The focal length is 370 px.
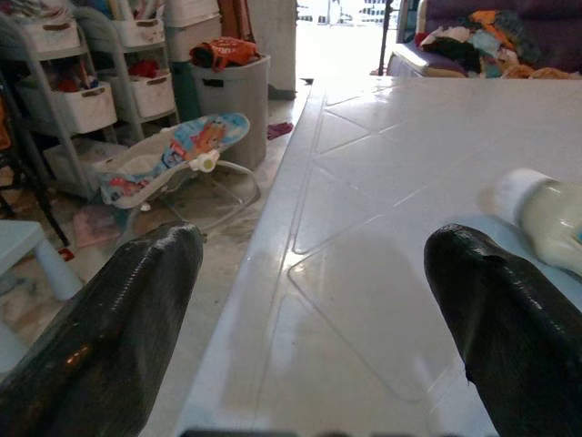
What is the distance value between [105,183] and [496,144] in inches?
50.92

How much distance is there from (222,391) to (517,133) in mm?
450

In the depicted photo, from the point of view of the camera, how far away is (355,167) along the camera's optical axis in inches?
14.40

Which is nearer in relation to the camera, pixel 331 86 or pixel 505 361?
pixel 505 361

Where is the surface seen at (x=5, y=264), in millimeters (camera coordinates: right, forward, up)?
(-718, 908, -114)

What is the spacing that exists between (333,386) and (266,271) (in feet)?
0.282

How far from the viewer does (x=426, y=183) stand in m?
0.340

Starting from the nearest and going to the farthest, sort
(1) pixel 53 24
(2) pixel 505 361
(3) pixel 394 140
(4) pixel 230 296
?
1. (2) pixel 505 361
2. (4) pixel 230 296
3. (3) pixel 394 140
4. (1) pixel 53 24

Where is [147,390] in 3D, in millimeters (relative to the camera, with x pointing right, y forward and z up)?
(-29, 72, -34)

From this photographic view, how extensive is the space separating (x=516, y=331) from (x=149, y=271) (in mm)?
70

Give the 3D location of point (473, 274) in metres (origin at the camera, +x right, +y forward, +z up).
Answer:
(0.039, 0.080, -0.012)

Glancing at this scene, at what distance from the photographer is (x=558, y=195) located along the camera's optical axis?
0.243 metres

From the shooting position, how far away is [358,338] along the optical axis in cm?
19.8

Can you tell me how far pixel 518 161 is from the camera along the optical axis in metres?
0.380

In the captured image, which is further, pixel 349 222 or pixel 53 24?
pixel 53 24

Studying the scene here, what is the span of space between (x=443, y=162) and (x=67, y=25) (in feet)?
4.815

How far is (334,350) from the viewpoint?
0.192 metres

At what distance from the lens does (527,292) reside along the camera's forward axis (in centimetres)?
6.7

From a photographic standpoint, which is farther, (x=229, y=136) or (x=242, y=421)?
(x=229, y=136)

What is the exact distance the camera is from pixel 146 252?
0.075 metres

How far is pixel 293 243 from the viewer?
10.38 inches

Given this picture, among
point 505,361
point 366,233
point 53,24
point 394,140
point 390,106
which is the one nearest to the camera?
point 505,361

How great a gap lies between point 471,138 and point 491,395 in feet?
1.351
